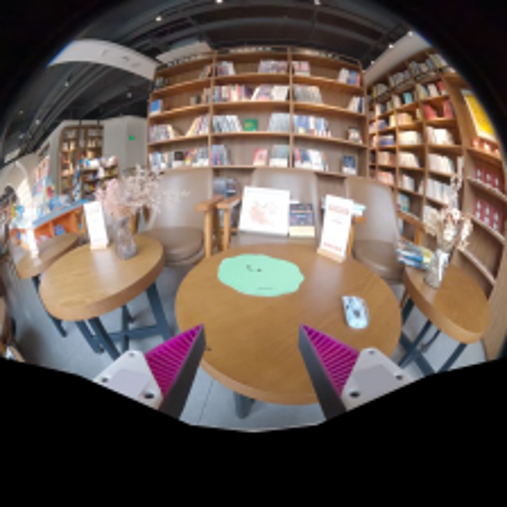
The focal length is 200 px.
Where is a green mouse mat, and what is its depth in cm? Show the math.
Pixel: (261, 275)
Endpoints: (218, 275), (302, 275)
Apparent size = 302 - 218 = 84 px
Physical size ≈ 24.3 cm
Distance from the camera = focal length × physical size / apparent size = 200 × 24.3 / 84 = 57.9 cm
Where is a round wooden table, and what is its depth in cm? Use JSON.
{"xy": [238, 329], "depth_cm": 37.2}
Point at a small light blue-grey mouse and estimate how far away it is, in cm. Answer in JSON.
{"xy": [356, 311], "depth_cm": 39.3}
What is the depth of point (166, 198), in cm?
131.9
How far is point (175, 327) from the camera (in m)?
1.01
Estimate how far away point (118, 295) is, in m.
0.43
